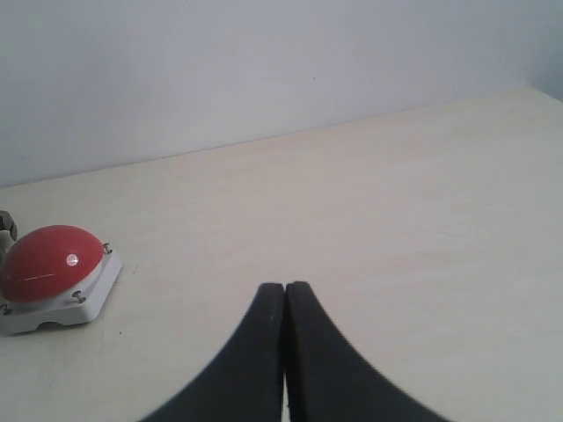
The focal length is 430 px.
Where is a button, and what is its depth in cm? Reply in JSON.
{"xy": [44, 260], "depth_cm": 37.8}
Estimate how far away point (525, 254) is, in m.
0.375
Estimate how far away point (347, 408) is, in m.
0.063
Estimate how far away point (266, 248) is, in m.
0.442
